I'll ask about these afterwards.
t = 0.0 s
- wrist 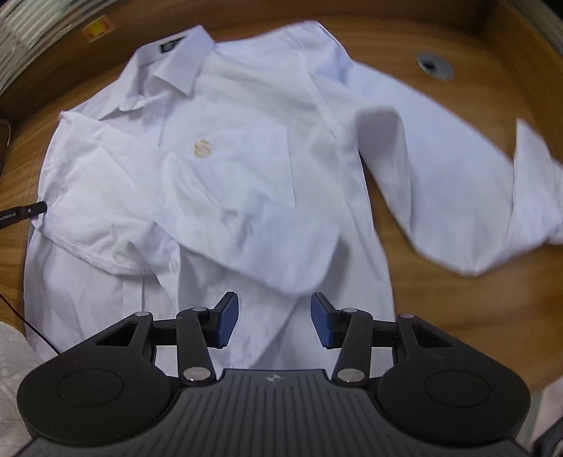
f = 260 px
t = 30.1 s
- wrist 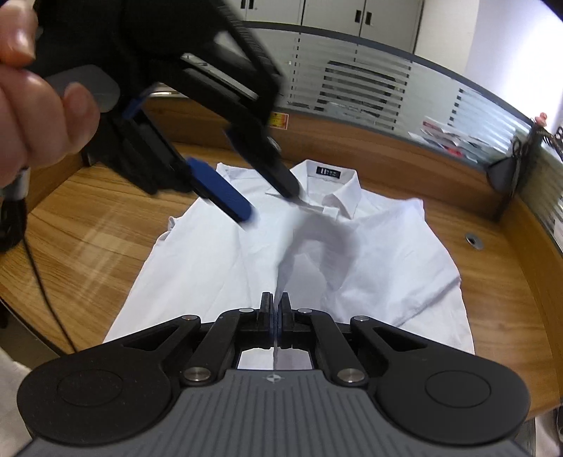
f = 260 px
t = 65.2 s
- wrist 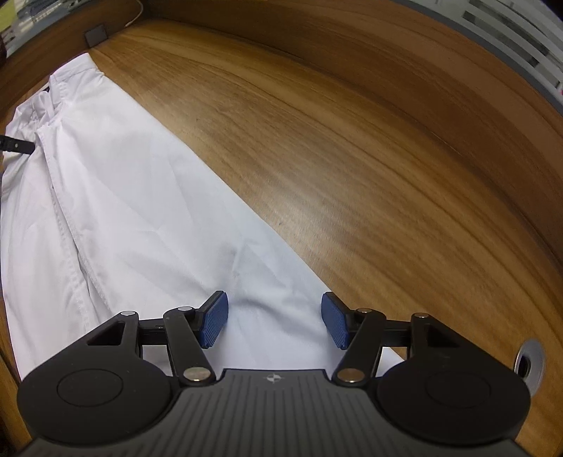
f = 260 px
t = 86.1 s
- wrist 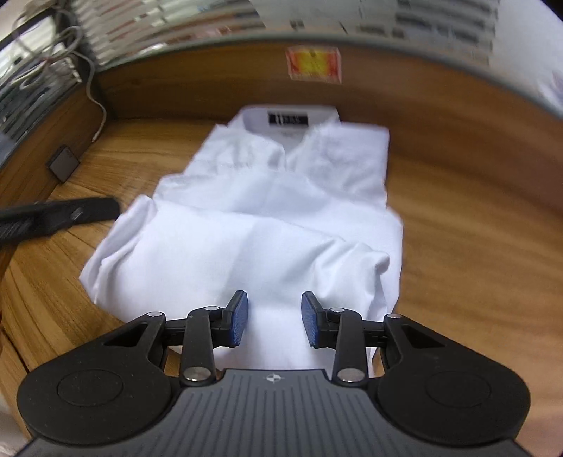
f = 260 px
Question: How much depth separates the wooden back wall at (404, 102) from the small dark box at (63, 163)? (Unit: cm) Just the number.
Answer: 14.6

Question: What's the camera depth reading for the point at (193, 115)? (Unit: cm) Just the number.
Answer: 39.1

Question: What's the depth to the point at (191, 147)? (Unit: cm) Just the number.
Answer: 35.1

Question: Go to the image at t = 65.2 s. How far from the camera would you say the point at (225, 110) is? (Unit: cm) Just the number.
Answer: 25.0

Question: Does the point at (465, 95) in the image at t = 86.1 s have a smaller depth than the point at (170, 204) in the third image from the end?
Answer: yes

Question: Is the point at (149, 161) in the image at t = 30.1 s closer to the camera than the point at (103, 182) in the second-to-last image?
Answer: yes

